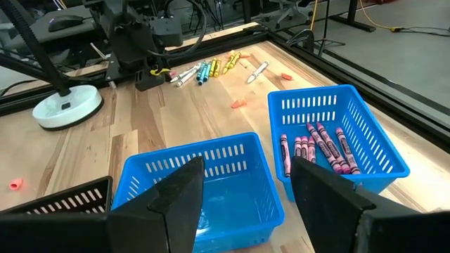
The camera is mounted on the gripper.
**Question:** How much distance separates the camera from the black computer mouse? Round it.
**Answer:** It's 0.82 meters away.

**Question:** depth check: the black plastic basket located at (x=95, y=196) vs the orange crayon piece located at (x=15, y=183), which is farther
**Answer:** The farther one is the orange crayon piece.

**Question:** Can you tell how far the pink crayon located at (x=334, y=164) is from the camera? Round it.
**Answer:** About 0.27 meters.

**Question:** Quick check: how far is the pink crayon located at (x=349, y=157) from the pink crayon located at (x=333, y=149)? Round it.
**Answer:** About 0.02 meters apart.

